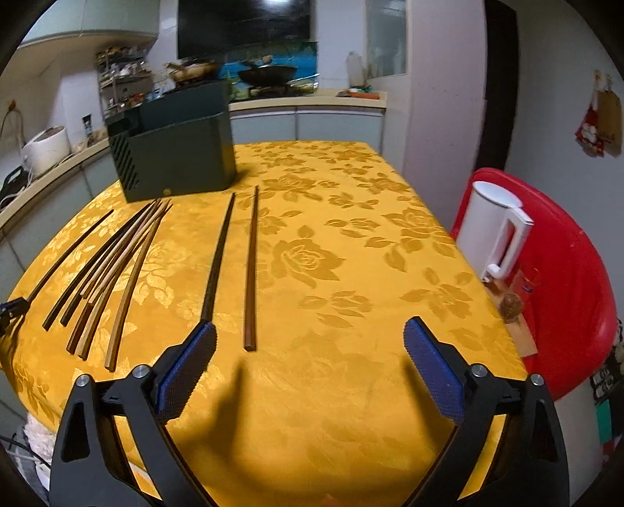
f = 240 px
Prompt: What's the z-distance of the point at 284,179 from the camera? Round it.
Response: 36 cm.

Prompt: is the point at 304,427 nearer to camera compared to the point at 195,76
Response: Yes.

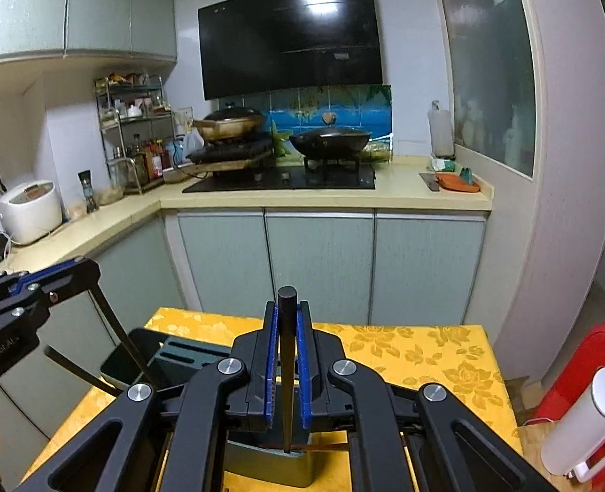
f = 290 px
Prompt: What's the z-distance of the point at 311,404 from the camera? Round it.
Response: 7 cm.

Prompt: is the point at 460,28 nearer to camera compared to the point at 194,8
Response: Yes.

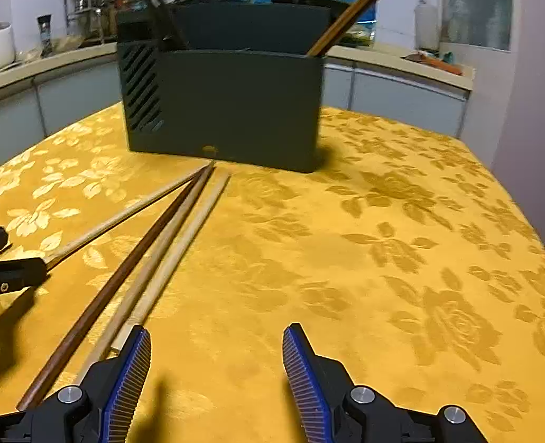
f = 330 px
Prompt: What's the z-distance of the point at 213,21 from the camera? Round it.
Response: 29 cm.

Prompt: is the point at 91,104 nearer to camera compared to the point at 153,345
Response: No.

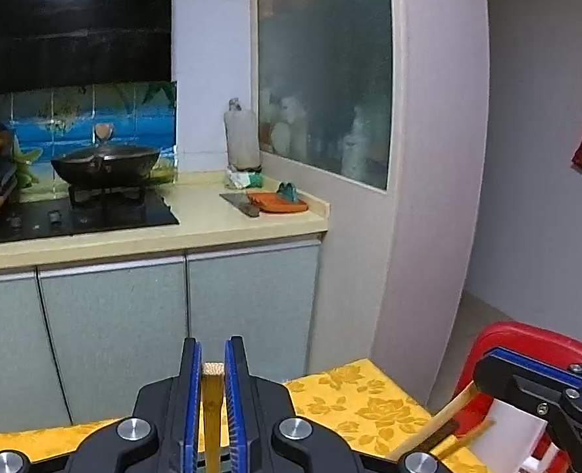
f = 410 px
Prompt: What's the z-distance of the point at 27,359 from the camera? Round it.
Response: 84 cm.

Prompt: is the point at 129,45 nearer to camera compared to the point at 511,21
Response: Yes.

